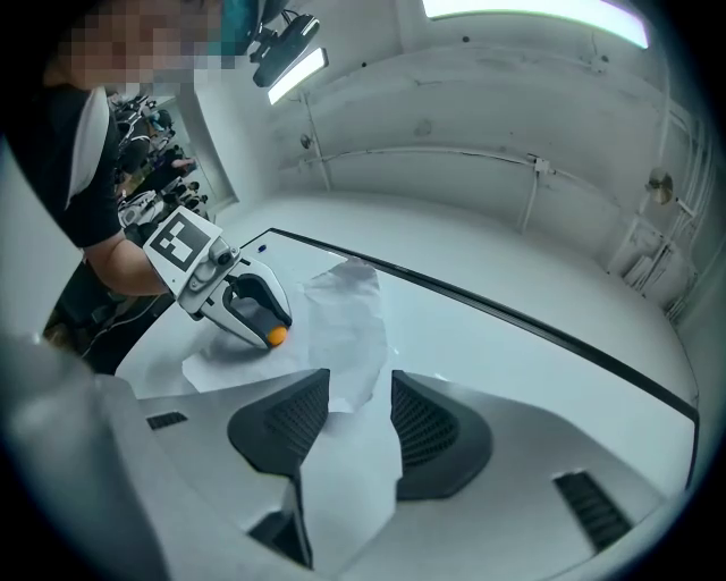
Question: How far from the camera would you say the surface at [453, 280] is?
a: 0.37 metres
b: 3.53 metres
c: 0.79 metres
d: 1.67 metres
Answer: c

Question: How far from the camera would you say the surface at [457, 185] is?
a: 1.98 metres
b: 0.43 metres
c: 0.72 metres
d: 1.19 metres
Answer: d

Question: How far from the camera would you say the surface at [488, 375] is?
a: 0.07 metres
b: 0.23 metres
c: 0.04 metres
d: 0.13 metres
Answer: d

